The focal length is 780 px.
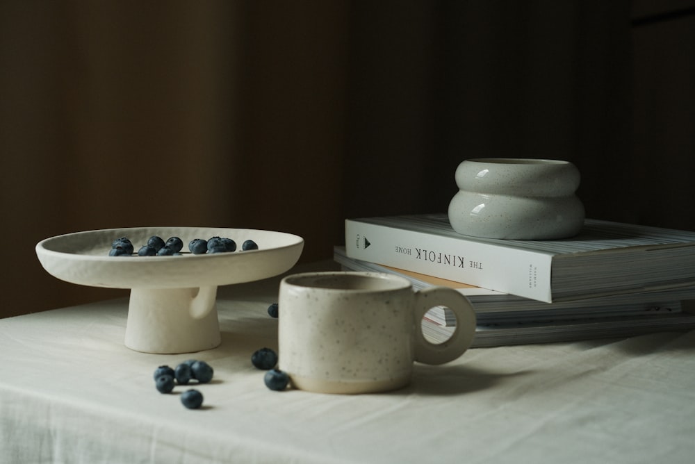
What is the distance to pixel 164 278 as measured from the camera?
2.20 ft

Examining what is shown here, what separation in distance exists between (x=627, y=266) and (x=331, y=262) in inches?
25.3

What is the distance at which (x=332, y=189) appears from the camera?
5.57ft

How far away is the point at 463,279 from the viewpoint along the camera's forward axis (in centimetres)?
85

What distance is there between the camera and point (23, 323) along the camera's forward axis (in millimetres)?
864

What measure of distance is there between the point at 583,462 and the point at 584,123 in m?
1.43

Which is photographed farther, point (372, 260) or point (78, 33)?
point (78, 33)

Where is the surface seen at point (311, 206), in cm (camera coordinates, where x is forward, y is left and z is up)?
(163, 8, 5)

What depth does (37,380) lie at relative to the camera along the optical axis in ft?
2.15

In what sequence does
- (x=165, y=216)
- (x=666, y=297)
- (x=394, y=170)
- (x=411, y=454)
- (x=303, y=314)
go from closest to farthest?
1. (x=411, y=454)
2. (x=303, y=314)
3. (x=666, y=297)
4. (x=165, y=216)
5. (x=394, y=170)

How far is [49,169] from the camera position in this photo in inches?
46.0

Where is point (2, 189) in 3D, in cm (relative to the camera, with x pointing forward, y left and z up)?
(113, 50, 6)

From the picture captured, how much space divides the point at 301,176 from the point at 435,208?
1.03 ft

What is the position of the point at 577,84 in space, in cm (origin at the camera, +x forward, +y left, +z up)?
(178, -53, 34)

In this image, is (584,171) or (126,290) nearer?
(126,290)

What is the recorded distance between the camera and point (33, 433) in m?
0.62

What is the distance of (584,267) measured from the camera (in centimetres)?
77

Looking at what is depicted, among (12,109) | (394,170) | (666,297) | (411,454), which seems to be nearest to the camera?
(411,454)

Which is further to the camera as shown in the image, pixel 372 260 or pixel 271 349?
pixel 372 260

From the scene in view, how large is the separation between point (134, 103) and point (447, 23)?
0.76 meters

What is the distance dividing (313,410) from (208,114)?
90 centimetres

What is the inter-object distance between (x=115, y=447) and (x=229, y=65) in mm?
958

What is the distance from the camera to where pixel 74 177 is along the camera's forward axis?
1.20 meters
